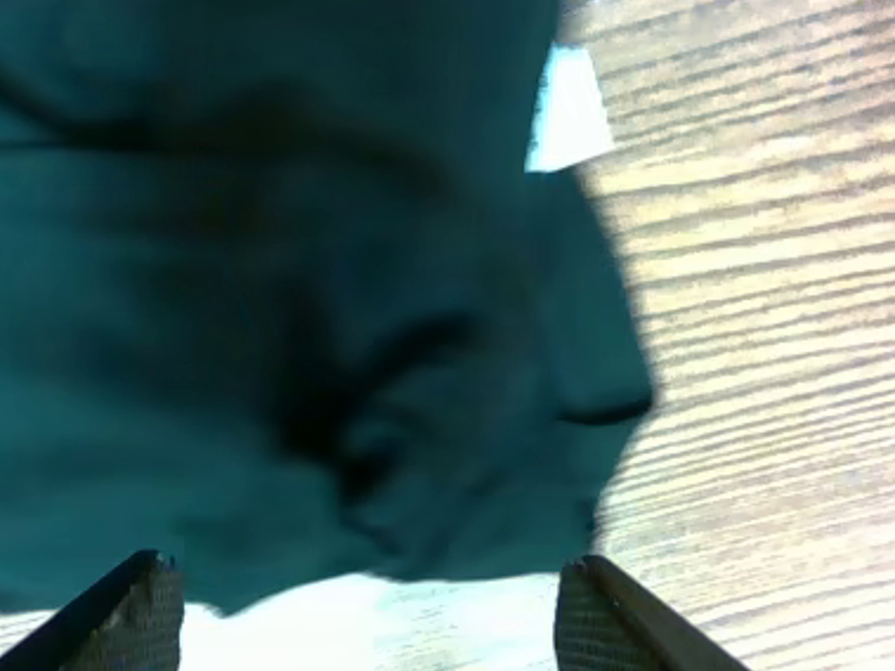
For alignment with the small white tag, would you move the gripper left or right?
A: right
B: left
A
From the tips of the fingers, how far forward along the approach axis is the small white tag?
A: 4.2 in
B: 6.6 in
A
